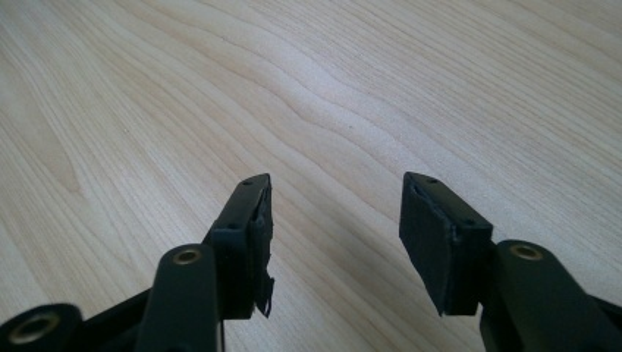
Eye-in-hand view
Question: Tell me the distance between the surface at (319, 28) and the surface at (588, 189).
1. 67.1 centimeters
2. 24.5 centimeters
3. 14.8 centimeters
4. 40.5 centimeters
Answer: 3

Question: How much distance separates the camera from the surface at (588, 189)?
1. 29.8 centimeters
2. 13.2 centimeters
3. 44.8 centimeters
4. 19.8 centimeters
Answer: 2

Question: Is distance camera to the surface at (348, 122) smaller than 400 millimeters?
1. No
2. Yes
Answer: 2

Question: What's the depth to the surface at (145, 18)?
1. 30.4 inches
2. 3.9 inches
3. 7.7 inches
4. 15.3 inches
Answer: 3

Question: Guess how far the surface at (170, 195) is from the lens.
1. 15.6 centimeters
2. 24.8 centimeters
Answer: 1

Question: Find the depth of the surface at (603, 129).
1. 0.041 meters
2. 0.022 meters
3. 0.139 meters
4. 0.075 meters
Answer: 3

